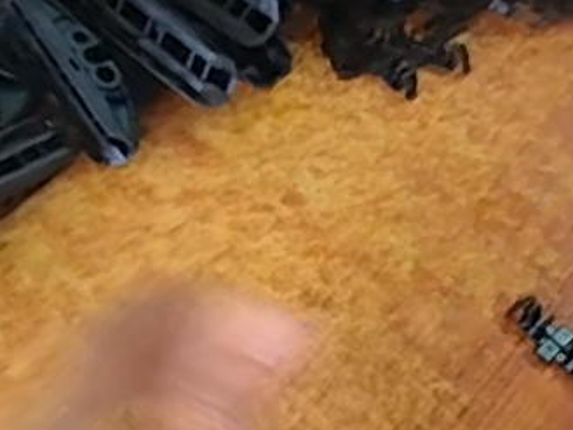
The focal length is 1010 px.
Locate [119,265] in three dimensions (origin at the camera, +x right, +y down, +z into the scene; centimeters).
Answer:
(-5.5, 1.7, 34.7)

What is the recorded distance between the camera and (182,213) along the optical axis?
1.161 ft

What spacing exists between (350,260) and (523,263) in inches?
2.25

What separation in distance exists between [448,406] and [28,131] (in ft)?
0.57

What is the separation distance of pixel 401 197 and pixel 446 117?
3.7cm

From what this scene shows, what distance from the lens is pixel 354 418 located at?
0.31 m

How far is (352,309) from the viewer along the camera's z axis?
1.080ft

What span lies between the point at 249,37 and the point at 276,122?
3.3 centimetres

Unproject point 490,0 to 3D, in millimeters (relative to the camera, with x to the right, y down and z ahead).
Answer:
(76, -79, 367)

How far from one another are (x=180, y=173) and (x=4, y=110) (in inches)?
2.57

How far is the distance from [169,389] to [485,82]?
0.20 m

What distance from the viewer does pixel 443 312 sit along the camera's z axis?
0.33m

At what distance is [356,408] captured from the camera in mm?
314

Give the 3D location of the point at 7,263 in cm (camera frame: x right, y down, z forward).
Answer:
(-9.3, 1.6, 35.3)

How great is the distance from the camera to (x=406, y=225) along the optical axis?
0.34 meters

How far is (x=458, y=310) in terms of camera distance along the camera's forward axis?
32.4 cm

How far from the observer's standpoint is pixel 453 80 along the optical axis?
14.42 inches

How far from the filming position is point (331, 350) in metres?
0.32
